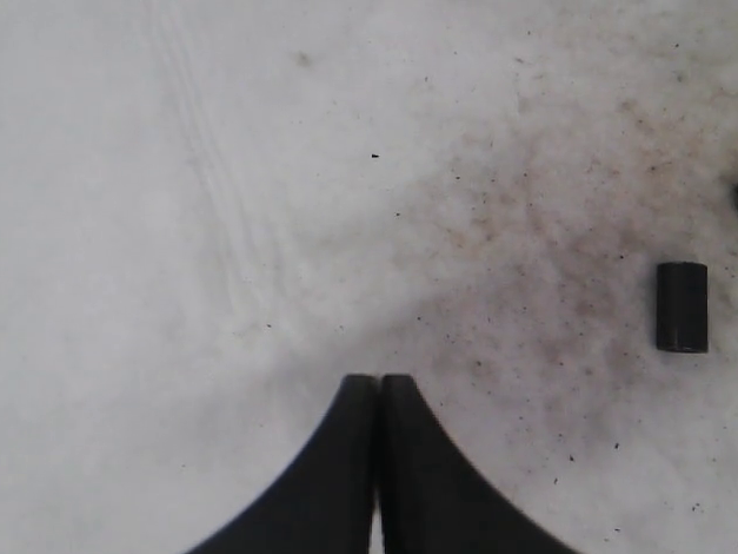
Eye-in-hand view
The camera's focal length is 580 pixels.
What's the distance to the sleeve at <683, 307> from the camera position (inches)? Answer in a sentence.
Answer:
The camera sees the sleeve at <683, 307> at a depth of 9 in.
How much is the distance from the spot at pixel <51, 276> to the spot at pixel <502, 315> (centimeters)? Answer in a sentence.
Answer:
The segment joining the spot at pixel <51, 276> and the spot at pixel <502, 315> has a length of 19 cm.
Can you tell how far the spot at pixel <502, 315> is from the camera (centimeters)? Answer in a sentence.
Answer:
In this image, the depth of the spot at pixel <502, 315> is roughly 24 cm.
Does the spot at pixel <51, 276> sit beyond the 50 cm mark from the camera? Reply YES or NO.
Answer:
NO.
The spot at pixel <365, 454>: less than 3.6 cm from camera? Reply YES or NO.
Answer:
NO.
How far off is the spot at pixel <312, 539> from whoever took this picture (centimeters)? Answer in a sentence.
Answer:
Measured from the camera, the spot at pixel <312, 539> is 6 cm away.
